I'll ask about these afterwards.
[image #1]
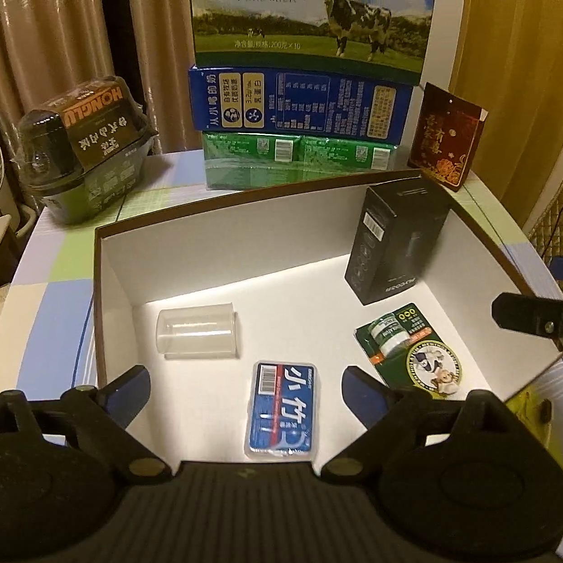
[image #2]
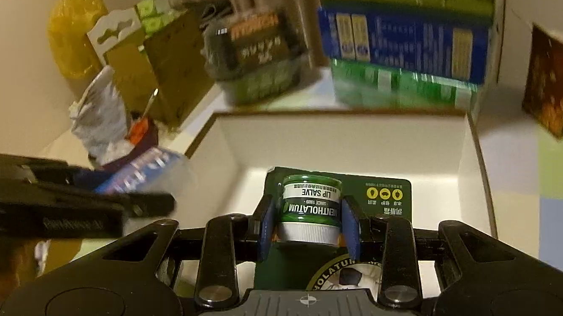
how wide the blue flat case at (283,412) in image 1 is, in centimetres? 5.1 centimeters.
